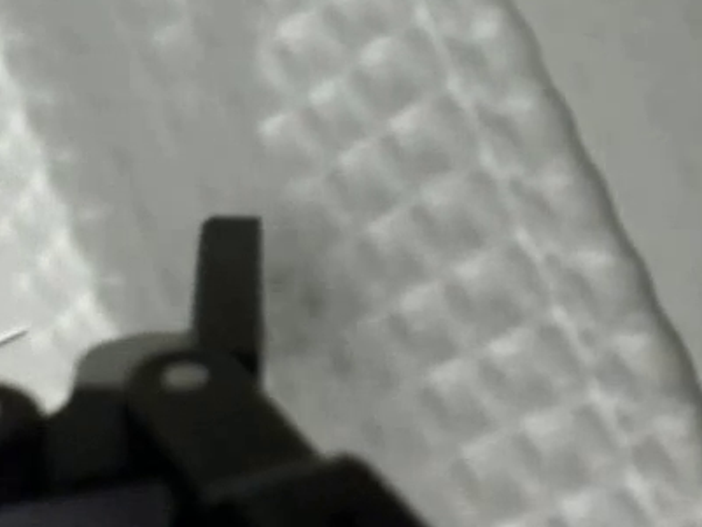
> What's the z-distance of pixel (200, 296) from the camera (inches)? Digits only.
5.5
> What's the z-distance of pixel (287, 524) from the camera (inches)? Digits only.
3.7
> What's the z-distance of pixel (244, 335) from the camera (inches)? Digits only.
5.2
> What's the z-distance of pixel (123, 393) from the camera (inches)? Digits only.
4.7
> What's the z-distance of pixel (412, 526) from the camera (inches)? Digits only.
3.8
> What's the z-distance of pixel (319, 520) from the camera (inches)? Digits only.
3.8
